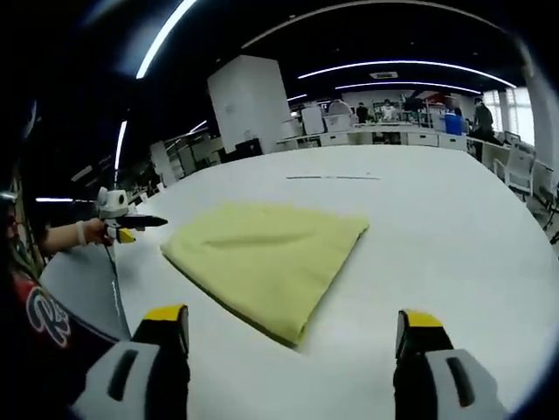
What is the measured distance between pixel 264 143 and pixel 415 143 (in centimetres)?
217.2

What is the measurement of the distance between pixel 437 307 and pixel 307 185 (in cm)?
41.0

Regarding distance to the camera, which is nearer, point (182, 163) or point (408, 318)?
point (408, 318)

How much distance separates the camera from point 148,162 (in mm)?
4413

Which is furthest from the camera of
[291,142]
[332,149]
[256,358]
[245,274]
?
[291,142]

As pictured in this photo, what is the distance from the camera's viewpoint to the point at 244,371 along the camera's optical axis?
0.11 m

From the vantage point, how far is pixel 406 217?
0.832 ft

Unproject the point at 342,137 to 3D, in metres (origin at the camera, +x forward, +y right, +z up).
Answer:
(2.069, 0.663, 1.073)

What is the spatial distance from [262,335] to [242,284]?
0.07m

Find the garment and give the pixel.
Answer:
[266, 258]

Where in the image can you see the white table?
(454,236)

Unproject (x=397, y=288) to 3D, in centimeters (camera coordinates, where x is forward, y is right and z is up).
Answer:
(15.4, 10.8, -6.5)

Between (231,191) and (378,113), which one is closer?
(231,191)

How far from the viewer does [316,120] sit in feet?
7.14

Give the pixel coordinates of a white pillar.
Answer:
(249, 101)

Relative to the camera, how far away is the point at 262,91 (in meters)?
2.50

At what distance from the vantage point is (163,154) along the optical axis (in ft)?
15.74

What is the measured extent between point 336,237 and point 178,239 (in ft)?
1.02

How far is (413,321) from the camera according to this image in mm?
71

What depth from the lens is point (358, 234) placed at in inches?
9.44
